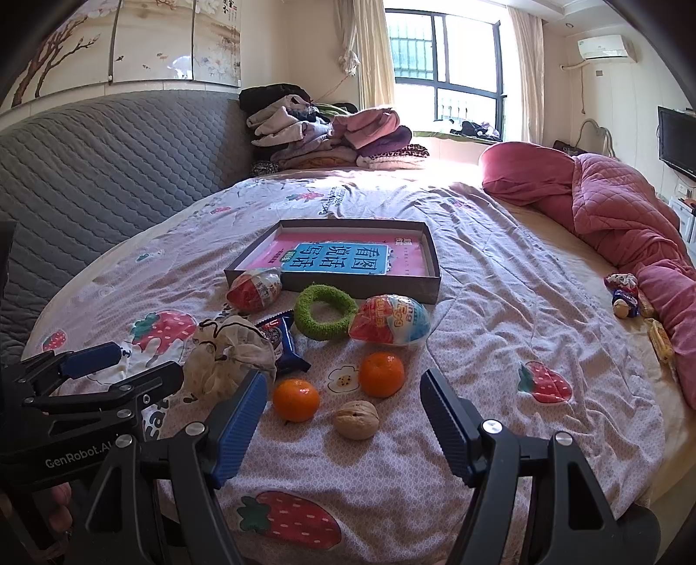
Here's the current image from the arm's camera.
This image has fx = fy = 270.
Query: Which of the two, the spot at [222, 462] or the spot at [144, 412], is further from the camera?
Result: The spot at [144, 412]
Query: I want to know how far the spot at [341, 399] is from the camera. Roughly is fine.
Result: 23cm
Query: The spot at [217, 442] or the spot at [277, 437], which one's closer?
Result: The spot at [217, 442]
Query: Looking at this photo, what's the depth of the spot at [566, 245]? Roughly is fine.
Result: 50cm
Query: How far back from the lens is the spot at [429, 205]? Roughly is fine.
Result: 67cm
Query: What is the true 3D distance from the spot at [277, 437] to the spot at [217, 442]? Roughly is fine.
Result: 14cm
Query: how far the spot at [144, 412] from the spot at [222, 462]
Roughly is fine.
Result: 22cm
